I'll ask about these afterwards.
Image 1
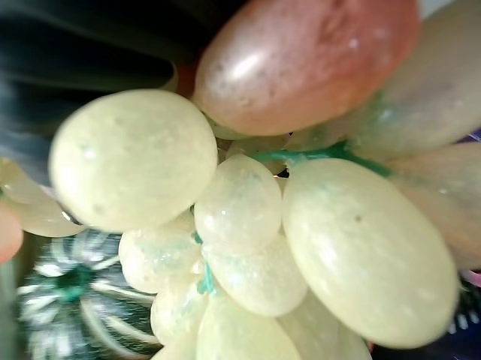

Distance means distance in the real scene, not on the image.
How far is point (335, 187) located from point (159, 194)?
0.046 m

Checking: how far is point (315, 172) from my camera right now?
0.066 m

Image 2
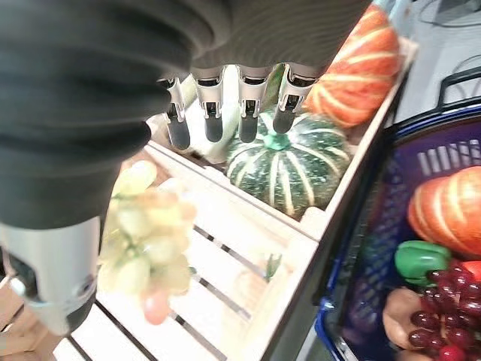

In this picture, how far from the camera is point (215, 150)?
0.481 m

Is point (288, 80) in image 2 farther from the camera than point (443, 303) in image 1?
yes

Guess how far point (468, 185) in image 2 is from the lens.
0.385 m

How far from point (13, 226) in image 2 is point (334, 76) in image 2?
0.499 m

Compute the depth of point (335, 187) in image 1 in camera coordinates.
0.063 m

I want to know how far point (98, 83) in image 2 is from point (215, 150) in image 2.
0.432 m

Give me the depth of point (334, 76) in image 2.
0.438 m

